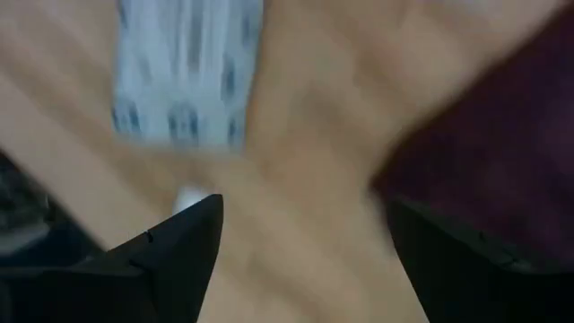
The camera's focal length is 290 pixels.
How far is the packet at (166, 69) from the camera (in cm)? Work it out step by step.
Actual span ≈ 10.6 cm
Endpoints: (115, 66), (252, 75)
Apparent span = √((252 - 115)² + (75 - 66)²) = 137 px
Distance = focal length · actual span / apparent span = 290 · 10.6 / 137 = 22.4 cm
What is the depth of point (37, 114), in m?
0.289
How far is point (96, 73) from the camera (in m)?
0.279
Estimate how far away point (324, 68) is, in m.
0.262
